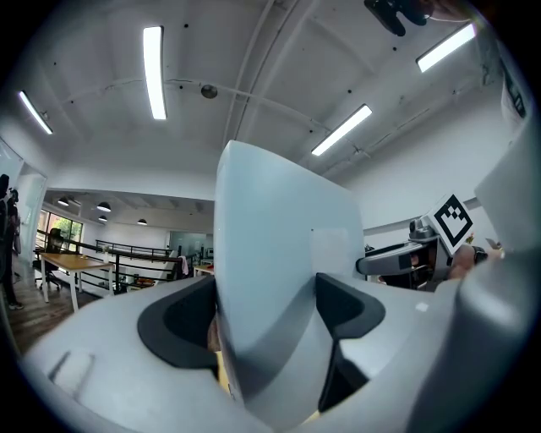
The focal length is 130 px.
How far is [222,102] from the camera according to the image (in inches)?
71.12

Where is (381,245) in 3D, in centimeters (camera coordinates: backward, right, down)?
(-228.3, 257.4, 70.8)

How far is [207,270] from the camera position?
8.548ft

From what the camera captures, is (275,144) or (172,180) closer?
(172,180)

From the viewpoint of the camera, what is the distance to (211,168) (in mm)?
2679

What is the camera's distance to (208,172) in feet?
8.63

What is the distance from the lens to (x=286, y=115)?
2.10 meters

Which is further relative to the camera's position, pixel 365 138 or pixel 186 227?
pixel 186 227

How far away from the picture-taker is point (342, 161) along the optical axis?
2.88 m

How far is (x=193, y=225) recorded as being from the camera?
5.58m

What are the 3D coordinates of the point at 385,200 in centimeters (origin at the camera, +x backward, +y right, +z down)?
(-222.2, 260.9, -32.2)

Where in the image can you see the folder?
(279,246)

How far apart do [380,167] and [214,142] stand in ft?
13.17

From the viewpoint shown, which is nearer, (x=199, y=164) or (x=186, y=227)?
(x=199, y=164)

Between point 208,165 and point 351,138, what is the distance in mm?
3294

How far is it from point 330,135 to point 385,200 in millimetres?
1891

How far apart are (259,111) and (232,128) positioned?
636 mm

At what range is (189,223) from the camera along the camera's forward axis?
549.2 centimetres
